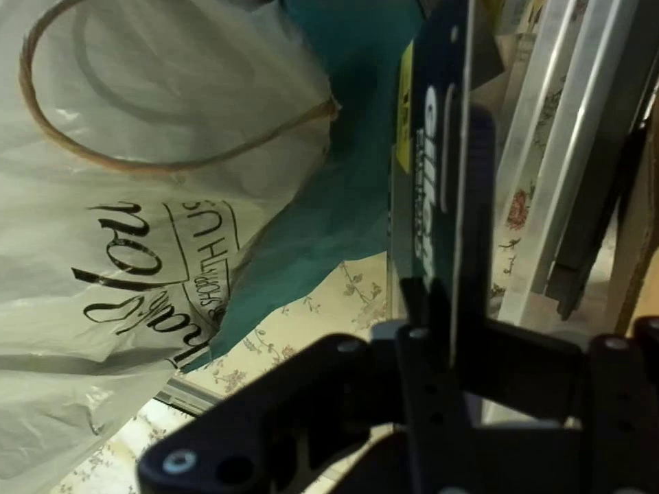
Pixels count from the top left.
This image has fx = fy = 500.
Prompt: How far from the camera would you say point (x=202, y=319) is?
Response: Around 330 mm

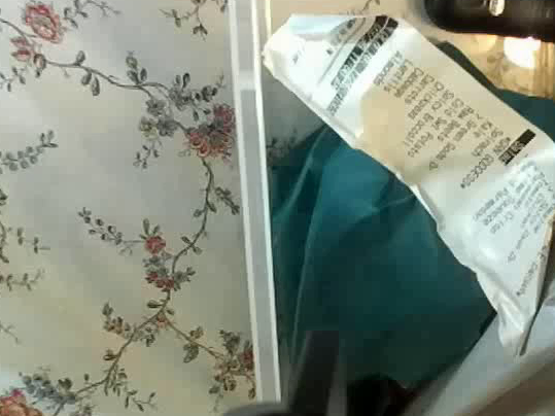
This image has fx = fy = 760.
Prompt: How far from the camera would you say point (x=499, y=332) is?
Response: Around 361 mm

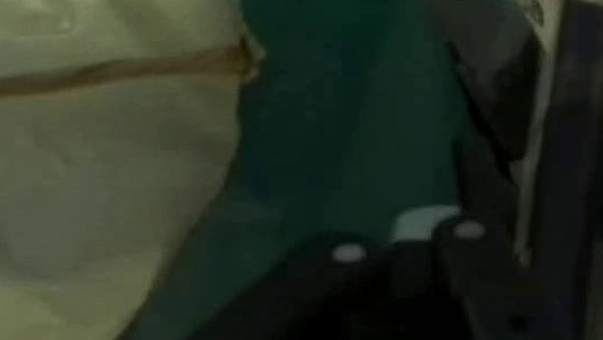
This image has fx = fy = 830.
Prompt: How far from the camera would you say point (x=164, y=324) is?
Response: Around 169 mm

